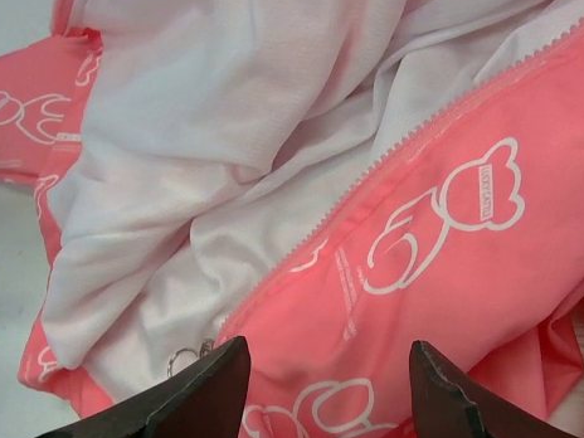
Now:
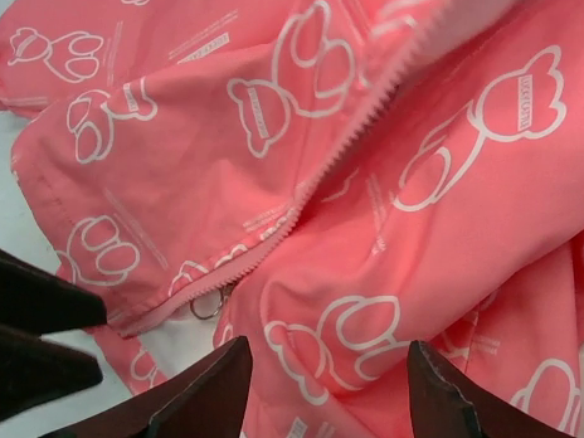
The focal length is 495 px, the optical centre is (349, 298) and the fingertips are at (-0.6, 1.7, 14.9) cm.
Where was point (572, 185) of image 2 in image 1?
[533, 278]
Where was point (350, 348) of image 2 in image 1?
[326, 430]
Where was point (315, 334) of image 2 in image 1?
[292, 416]
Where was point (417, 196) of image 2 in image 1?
[385, 280]
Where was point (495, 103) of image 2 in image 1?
[458, 193]
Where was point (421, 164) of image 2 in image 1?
[388, 246]
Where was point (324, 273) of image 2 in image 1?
[296, 358]
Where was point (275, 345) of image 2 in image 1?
[252, 431]
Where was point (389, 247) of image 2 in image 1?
[360, 331]
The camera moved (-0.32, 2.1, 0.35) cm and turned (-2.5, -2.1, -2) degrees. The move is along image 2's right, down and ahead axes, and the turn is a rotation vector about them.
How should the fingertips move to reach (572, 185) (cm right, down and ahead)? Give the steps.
In image 1: (533, 278)
Lens distortion: small
Corrected for the turn = (533, 278) rotated by (2.5, 2.1, 2) degrees = (555, 263)
Disparity in y = 263 - 185 = 78 px
Pixels from centre = 263 - 298 = -35 px
Depth = (focal length · move down - pixels from centre · move ahead) / disparity = (495 · 2.1 - (-35) · 0.35) / 78 = (1039.5 - (-12.25)) / 78 = 1051.75 / 78 = 13.5 cm
Right of the camera = (x - centre x) · depth / focal length = (572 - 349) · 13.5 / 495 = 6.1 cm
Down from the camera = (y - centre y) · depth / focal length = (185 - 298) · 13.5 / 495 = -3.1 cm
From the fingertips = (right, down, depth) - fingertips = (6.1, -3.1, 13.5) - (-0.6, 1.7, 14.9) = (6.7, -4.8, -1.4) cm
Would closing now pinch that exact spot? no
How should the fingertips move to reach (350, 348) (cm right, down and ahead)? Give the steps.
In image 1: (326, 430)
Lens distortion: small
Corrected for the turn = (326, 430) rotated by (2.5, 2.1, 2) degrees = (340, 406)
Disparity in y = 406 - 348 = 58 px
Pixels from centre = 406 - 298 = 108 px
Depth = (focal length · move down - pixels from centre · move ahead) / disparity = (495 · 2.1 - 108 · 0.35) / 58 = (1039.5 - 37.8) / 58 = 1001.7 / 58 = 17.3 cm
Right of the camera = (x - centre x) · depth / focal length = (350 - 349) · 17.3 / 495 = 0.0 cm
Down from the camera = (y - centre y) · depth / focal length = (348 - 298) · 17.3 / 495 = 1.7 cm
From the fingertips = (right, down, depth) - fingertips = (0.0, 1.7, 17.3) - (-0.6, 1.7, 14.9) = (0.6, 0.0, 2.4) cm
Would closing now pinch that exact spot? maybe
